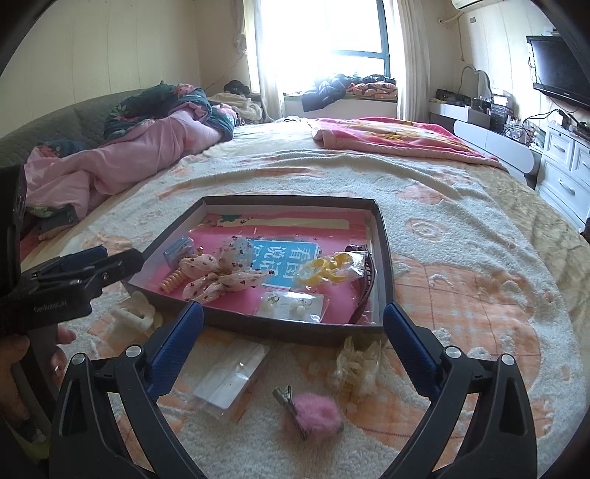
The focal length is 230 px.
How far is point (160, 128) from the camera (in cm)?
72.9
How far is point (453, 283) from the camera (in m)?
0.217
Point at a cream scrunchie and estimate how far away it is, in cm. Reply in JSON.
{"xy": [356, 363], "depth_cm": 14.4}
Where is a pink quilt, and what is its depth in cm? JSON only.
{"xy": [122, 166], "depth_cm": 62.3}
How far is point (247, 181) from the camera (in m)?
0.536
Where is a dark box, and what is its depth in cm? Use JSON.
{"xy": [280, 325], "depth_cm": 17.2}
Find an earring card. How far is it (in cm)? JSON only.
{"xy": [291, 307], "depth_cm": 20.6}
